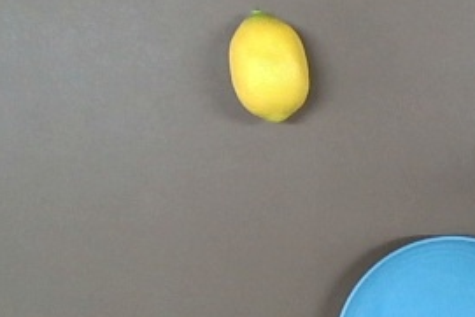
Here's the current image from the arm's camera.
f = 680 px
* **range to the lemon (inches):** 20.7
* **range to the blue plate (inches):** 23.2
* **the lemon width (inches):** 2.4
